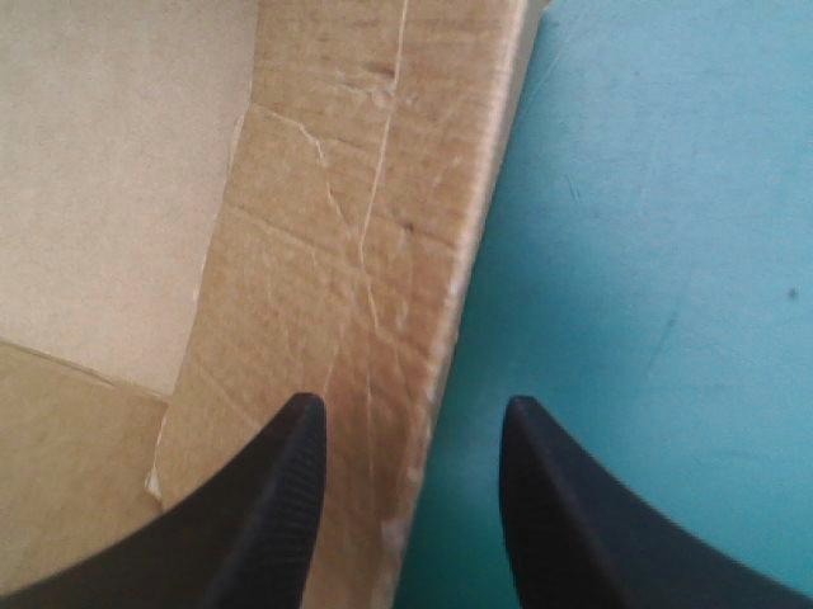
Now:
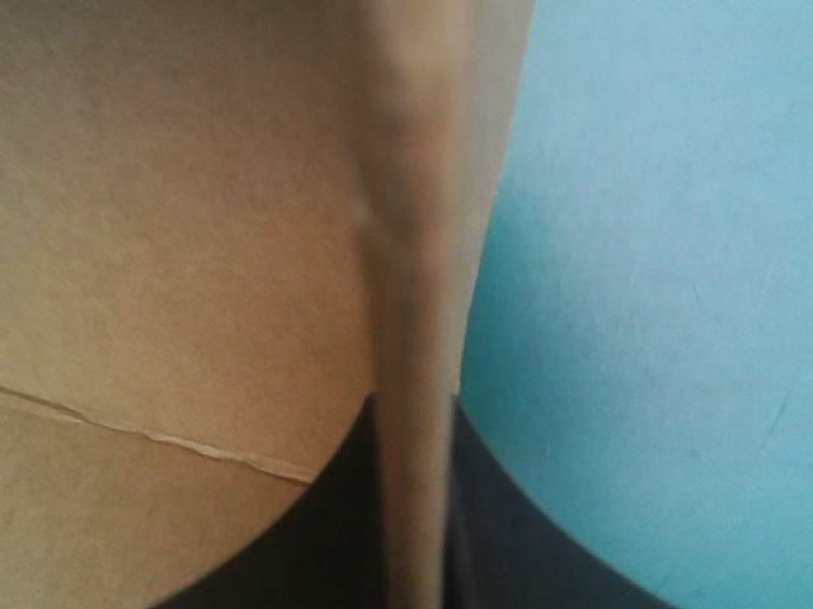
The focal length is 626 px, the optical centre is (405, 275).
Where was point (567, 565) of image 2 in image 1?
on the gripper
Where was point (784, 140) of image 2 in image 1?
out of view
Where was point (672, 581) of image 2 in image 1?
hidden
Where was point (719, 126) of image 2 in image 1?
out of view
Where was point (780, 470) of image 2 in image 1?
[654, 371]
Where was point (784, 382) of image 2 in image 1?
[656, 270]
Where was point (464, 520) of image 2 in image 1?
on the gripper
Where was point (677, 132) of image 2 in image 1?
out of view
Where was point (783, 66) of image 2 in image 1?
out of view
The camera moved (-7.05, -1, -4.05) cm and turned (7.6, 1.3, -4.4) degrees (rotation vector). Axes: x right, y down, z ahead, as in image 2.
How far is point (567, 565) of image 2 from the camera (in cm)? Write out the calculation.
Same point in image 1: it moves with the camera, so can't triangulate
Estimated depth ≈ 6.8 cm
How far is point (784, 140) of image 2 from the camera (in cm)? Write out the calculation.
Same point in image 1: out of view, so can't triangulate
Estimated depth ≈ 25.3 cm
